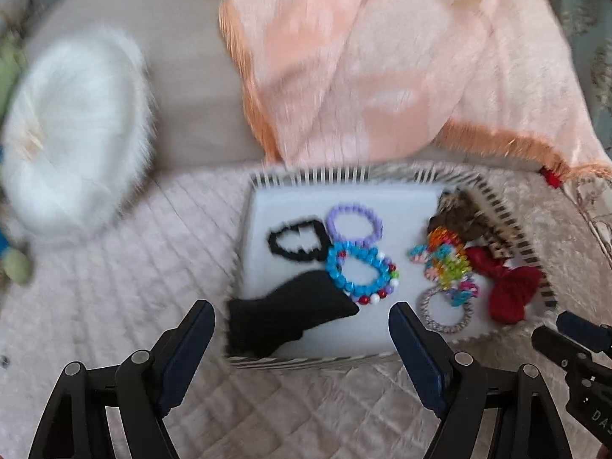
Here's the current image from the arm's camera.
I'm about to grab the black scrunchie at x=317, y=254. How wide is it? Answer: 6.6 cm
Which of these is closer to the viewer: the quilted cover or the peach fringed blanket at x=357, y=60? Answer: the quilted cover
please estimate depth for the black scrunchie at x=317, y=254 Answer: 26.3 cm
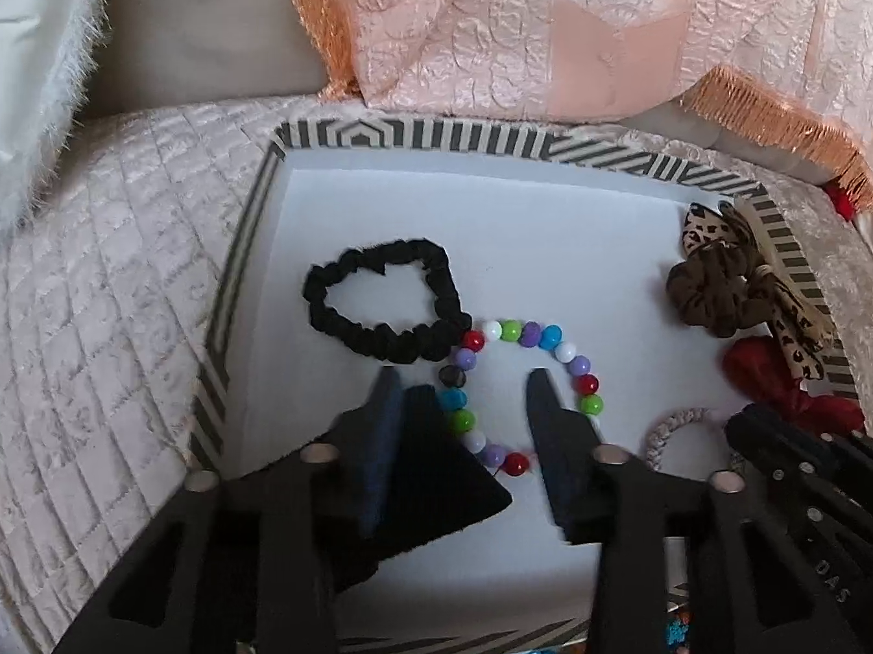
please estimate depth for the black scrunchie Answer: 15.8 cm
